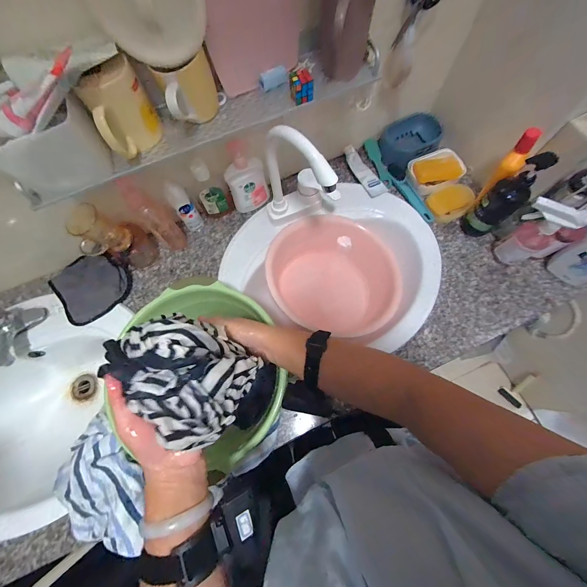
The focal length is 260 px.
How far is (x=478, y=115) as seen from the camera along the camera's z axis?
23.99 inches

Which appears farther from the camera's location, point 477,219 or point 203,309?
point 477,219

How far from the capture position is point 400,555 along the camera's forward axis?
205 mm

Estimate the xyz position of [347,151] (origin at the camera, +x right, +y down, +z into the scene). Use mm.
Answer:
(145, -378, 705)

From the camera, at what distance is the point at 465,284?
0.625 m

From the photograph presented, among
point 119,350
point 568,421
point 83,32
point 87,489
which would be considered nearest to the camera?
point 119,350

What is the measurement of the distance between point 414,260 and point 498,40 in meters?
0.445

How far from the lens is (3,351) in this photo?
0.561 meters

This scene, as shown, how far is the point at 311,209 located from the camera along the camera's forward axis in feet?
2.166

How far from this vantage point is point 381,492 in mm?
264

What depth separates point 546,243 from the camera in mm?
551

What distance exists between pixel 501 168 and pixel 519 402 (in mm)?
1287

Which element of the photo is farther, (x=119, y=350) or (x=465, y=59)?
(x=465, y=59)

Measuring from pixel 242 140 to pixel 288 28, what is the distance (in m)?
0.191

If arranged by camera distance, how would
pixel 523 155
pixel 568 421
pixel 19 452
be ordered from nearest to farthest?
pixel 523 155 → pixel 19 452 → pixel 568 421

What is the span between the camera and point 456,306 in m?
0.604

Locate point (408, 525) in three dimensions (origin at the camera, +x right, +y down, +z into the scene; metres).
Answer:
(0.095, 0.191, 0.218)

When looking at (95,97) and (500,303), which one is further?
(500,303)

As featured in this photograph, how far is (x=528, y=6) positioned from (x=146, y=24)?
2.034 feet

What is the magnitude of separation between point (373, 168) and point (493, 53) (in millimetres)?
303

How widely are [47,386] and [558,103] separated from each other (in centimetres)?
119.5

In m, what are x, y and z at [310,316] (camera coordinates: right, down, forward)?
(0.040, 0.056, 0.638)

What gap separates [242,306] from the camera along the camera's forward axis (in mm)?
498
